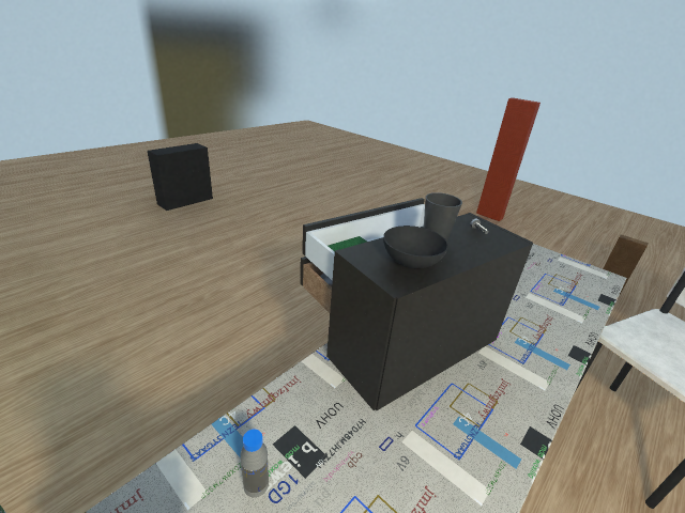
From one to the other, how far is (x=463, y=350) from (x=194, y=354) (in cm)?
129.0

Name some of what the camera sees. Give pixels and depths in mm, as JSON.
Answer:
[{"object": "bottle", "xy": [254, 464], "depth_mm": 595}, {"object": "cup", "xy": [440, 214], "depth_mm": 788}, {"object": "bowl", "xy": [415, 246], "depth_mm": 798}]

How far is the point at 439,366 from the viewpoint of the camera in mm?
891

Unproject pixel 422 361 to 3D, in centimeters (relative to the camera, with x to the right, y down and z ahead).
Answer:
(17.4, 23.1, 82.6)

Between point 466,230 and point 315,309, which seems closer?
point 466,230

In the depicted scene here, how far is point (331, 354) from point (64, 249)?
2315mm

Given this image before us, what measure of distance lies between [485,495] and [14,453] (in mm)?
1534

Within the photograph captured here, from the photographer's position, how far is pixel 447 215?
2.584 feet

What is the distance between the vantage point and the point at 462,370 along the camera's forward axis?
0.927m

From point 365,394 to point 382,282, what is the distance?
0.284 meters

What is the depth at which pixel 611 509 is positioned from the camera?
128.8 cm

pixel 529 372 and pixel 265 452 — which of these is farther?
pixel 529 372

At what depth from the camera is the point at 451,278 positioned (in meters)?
0.730

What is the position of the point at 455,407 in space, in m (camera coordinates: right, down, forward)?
(0.248, 0.333, 0.831)

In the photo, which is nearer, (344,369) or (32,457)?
(344,369)

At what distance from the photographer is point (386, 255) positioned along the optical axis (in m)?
0.778

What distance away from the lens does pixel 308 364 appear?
0.904m

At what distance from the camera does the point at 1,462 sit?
1269 mm
